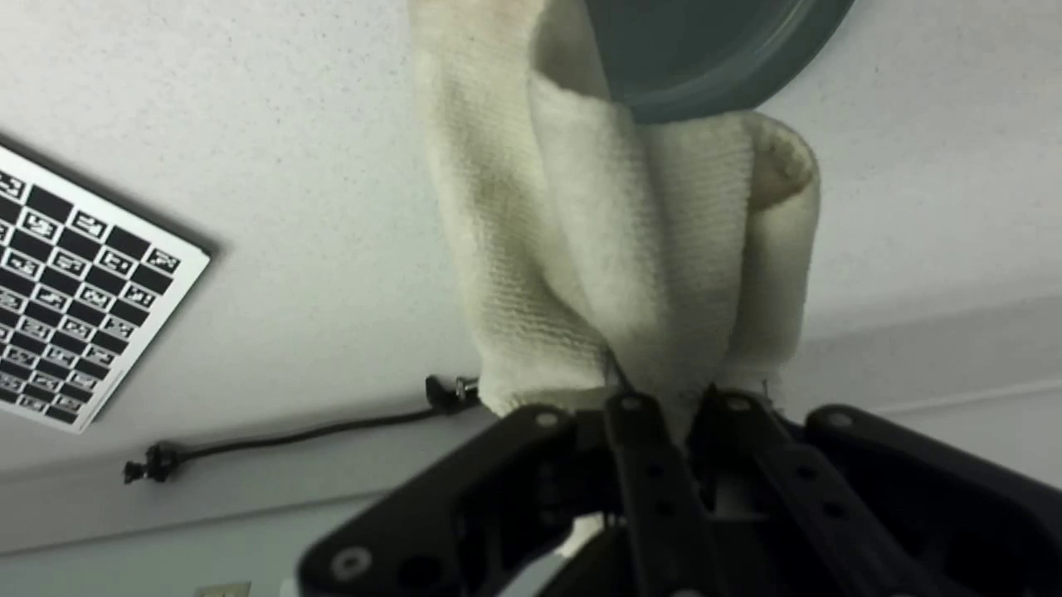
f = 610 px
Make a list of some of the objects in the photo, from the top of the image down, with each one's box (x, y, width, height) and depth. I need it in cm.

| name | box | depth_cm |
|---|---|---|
| gray plate | [587, 0, 267, 123] | 42.8 |
| checkerboard calibration board | [0, 147, 209, 286] | 60.6 |
| black cable | [123, 376, 357, 108] | 82.8 |

